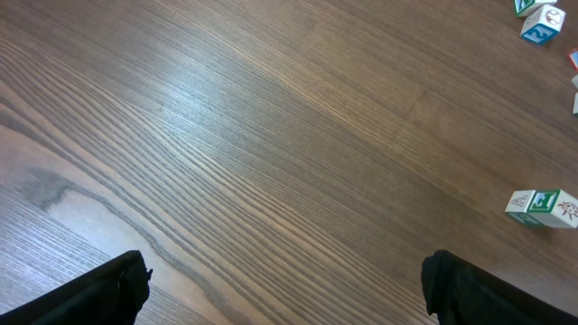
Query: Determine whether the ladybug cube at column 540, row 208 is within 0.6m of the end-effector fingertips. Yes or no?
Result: yes
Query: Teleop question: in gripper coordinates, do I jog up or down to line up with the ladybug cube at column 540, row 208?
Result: down
